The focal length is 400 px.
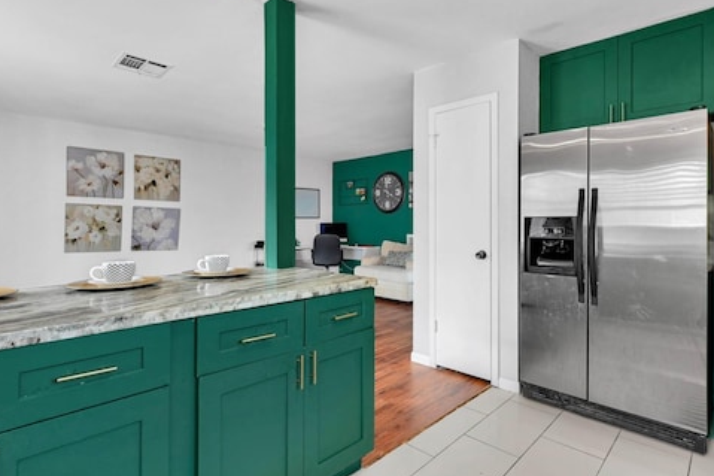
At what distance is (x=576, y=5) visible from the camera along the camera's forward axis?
2.34 m

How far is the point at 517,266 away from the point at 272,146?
185 cm

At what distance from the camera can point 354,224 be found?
8050 mm

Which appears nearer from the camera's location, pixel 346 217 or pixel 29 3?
pixel 29 3

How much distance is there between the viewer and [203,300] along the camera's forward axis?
1335 mm

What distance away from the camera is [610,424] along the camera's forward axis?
2.45m

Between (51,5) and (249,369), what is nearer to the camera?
(249,369)

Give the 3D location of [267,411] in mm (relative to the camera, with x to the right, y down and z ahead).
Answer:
(-339, 648, 1510)

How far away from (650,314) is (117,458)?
102 inches

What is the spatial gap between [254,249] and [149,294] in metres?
6.11

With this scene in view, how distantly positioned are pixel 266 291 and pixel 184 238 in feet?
18.3

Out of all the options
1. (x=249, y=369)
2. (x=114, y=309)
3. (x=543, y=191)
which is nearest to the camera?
(x=114, y=309)

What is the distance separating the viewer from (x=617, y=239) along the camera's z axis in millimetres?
2360

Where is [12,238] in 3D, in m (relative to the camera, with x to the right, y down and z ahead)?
(-4.42, -0.01, 4.99)

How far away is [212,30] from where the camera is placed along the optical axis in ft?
8.70

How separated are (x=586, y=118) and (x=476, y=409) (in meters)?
2.13

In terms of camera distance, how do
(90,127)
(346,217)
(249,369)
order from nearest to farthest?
1. (249,369)
2. (90,127)
3. (346,217)

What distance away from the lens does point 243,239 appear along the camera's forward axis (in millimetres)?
7241

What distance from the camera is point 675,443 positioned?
2.24 metres

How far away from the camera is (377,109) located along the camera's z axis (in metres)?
4.60

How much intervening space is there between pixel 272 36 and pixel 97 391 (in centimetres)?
195

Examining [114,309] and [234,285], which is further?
[234,285]

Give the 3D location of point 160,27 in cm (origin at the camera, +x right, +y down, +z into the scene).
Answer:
(-133, -142, 261)
